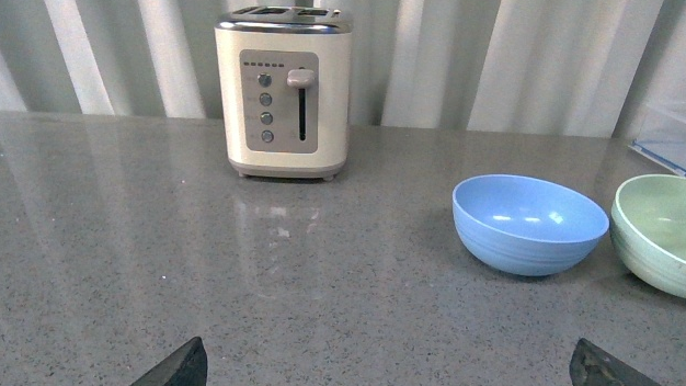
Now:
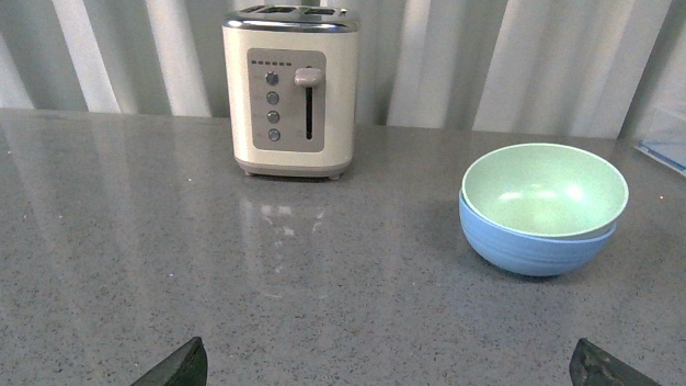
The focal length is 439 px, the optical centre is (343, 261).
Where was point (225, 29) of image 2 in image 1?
[217, 30]
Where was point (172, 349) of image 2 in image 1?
[167, 351]
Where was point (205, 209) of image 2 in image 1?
[199, 211]
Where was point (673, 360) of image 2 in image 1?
[665, 358]
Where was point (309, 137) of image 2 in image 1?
[302, 138]
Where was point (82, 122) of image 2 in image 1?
[76, 124]
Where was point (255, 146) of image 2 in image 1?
[249, 147]
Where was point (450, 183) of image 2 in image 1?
[444, 183]
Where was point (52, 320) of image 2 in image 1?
[43, 324]
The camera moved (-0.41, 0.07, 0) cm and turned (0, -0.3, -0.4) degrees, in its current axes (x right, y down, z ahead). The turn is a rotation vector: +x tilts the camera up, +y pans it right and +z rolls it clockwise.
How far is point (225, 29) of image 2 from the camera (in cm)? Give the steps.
Same point in image 1: (217, 30)
Lens distortion: small
Without the rotation = (217, 30) rotated by (0, 0.3, 0.4) degrees = (221, 29)
Disparity in x = 221 - 225 = -4 px, too small to triangulate
Estimated depth ≈ 46.1 cm
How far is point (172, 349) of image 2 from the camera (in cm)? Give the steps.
Same point in image 1: (167, 351)
Lens distortion: small
Without the rotation = (167, 351) rotated by (0, 0.3, 0.4) degrees = (169, 350)
Disparity in x = 169 - 172 = -3 px, too small to triangulate
Estimated depth ≈ 30.3 cm
